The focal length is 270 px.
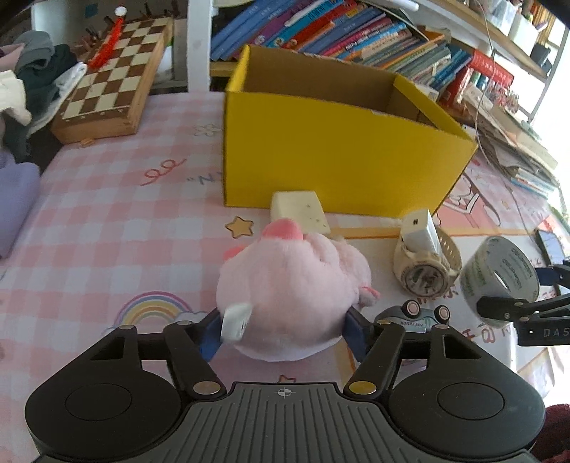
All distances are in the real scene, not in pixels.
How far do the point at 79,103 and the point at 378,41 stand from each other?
1.921 feet

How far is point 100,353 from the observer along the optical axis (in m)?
0.07

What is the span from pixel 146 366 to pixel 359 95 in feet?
1.38

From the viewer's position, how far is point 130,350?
73 mm

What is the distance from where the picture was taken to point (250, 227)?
0.791 ft

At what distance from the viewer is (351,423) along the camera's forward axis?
0.05 meters

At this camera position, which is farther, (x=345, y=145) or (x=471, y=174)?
(x=471, y=174)

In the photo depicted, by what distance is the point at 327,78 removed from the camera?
1.072 ft

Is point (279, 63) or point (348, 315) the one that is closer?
point (348, 315)

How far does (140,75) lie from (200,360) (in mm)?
401

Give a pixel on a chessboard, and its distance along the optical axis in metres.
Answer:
(114, 85), 0.276 metres

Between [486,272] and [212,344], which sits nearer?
[212,344]

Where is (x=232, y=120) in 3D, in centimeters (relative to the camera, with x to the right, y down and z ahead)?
(-3.9, -9.0, 17.4)

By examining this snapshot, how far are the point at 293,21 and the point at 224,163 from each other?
0.42m

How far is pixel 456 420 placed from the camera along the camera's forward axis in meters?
0.04

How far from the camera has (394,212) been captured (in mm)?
264

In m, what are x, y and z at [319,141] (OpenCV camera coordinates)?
(0.026, -0.080, 0.193)

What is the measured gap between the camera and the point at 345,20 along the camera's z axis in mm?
394
